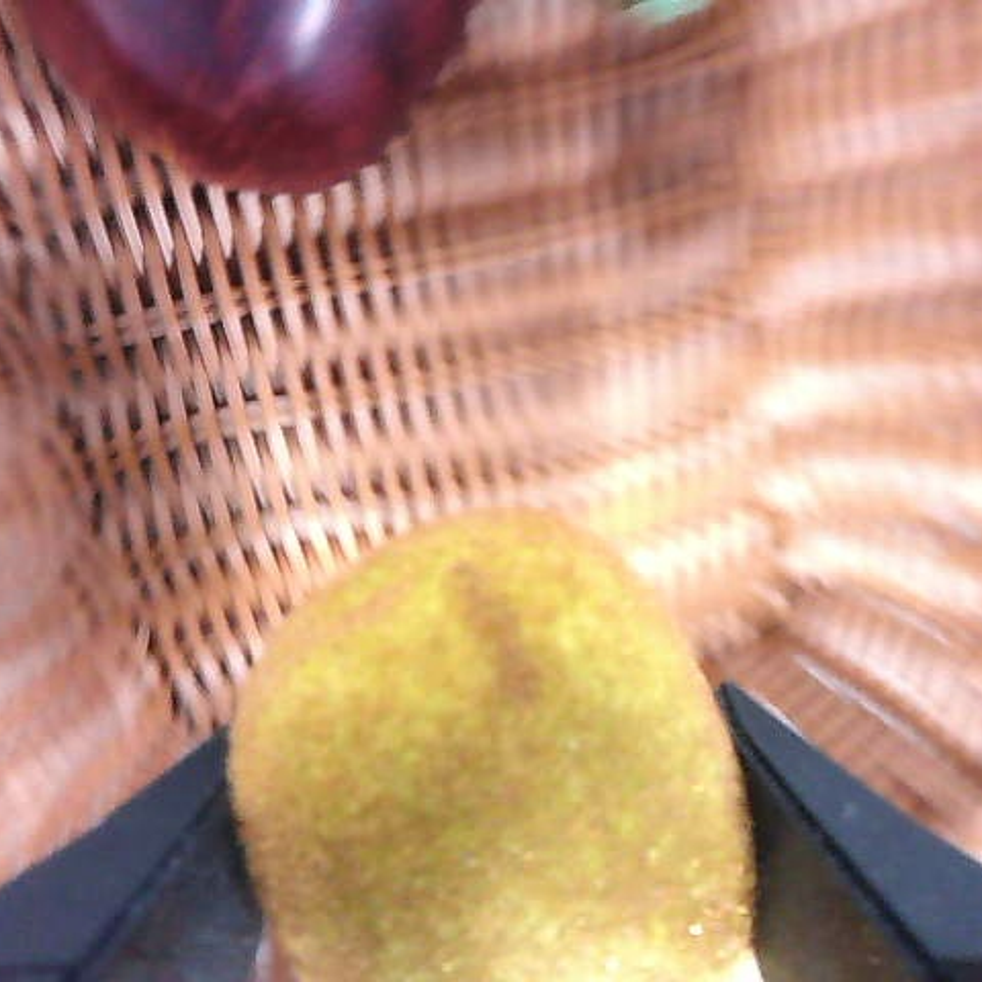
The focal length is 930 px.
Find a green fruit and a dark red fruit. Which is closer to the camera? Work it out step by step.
Green fruit: pixel (487, 782), depth ≈ 8.7 cm
Dark red fruit: pixel (266, 93), depth ≈ 12.6 cm
Comparison: 8.7 < 12.6
Closer: green fruit
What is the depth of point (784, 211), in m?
0.171
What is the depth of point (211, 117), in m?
0.129
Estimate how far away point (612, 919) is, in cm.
8.7
